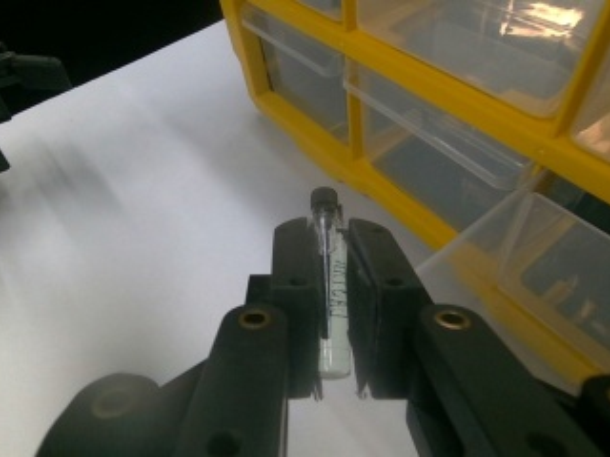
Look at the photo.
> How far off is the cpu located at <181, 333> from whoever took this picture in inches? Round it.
Can't see any cpu
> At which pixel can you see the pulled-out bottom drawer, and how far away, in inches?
<574, 277>, 7 inches
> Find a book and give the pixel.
Not in frame
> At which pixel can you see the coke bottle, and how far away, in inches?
No coke bottle in this image
